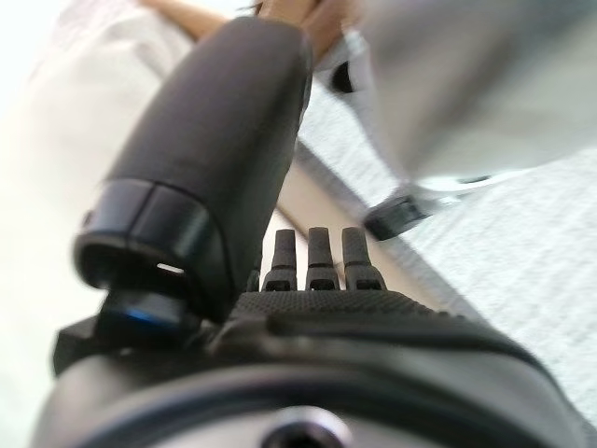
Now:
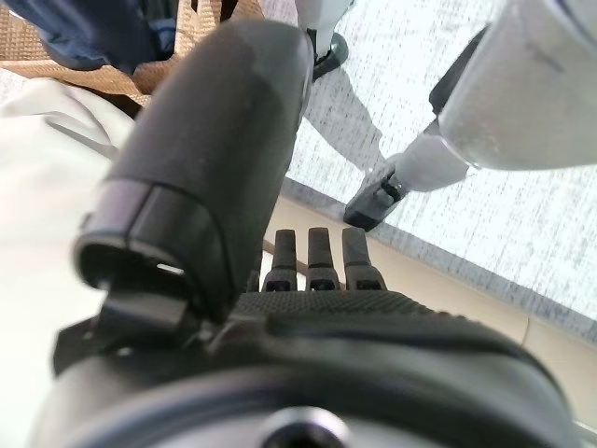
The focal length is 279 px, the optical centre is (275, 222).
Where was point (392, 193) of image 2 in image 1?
[414, 208]
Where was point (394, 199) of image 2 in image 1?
[415, 215]
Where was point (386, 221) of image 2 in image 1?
[401, 236]
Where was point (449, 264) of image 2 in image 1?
[448, 297]
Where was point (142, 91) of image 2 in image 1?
hidden
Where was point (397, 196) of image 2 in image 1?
[420, 214]
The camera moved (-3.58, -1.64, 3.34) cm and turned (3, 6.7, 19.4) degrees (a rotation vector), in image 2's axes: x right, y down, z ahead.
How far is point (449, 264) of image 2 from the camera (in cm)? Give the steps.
In image 1: (448, 297)
Lens distortion: small
With the camera's turn undone = (448, 297) rotated by (-3, -6.7, -19.4) degrees = (424, 254)
Disparity in x = 424 - 449 = -25 px
Pixels from centre = 424 - 275 = 149 px
Depth = (focal length * move right - pixels from centre * move ahead) / disparity = (279 * (-3.58) - 149 * 3.34) / (-25) = (-998.82 - 497.66) / (-25) = -1496.48 / (-25) = 59.9 cm
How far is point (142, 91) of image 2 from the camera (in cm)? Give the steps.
In image 1: hidden, so can't triangulate
Depth ≈ 49.0 cm
